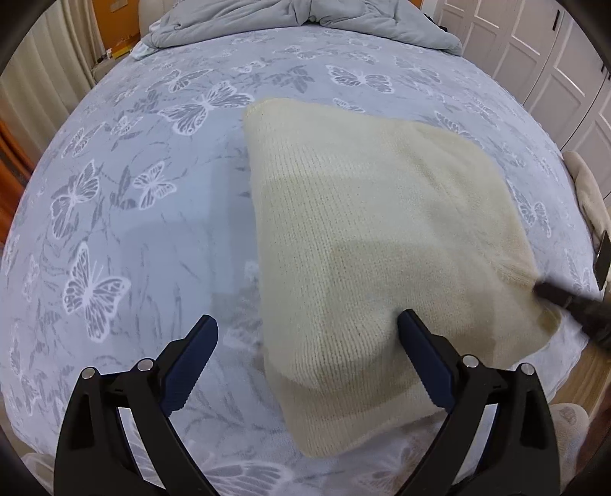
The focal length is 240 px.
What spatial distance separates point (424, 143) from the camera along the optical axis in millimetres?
177

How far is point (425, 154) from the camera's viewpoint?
0.170 meters

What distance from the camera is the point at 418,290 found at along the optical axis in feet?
0.372

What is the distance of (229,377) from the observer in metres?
0.147

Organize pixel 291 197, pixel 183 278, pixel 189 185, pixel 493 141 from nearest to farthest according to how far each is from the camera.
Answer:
pixel 291 197, pixel 183 278, pixel 189 185, pixel 493 141

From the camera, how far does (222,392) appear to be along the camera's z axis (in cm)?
14.1

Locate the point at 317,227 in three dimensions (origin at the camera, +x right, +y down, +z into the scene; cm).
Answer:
(0.7, -1.0, 11.8)

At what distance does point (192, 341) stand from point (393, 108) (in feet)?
1.254

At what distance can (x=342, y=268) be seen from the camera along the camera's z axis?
0.110 m

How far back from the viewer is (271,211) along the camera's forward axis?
0.127 meters

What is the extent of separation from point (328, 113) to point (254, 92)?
20.5 cm

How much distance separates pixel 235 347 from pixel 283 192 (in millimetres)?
115

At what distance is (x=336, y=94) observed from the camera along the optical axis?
0.308m

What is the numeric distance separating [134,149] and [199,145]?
0.381 ft

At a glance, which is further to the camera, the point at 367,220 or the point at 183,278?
the point at 183,278

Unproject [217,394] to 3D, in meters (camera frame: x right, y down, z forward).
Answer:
(-0.065, 0.108, 0.140)

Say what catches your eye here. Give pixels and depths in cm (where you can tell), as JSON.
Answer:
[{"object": "beige cloth", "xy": [584, 190]}, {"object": "butterfly-print bed sheet", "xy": [133, 190], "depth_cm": 21.5}, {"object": "crumpled grey duvet", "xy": [305, 15]}, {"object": "cream knitted garment", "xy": [382, 228], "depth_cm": 12.2}]
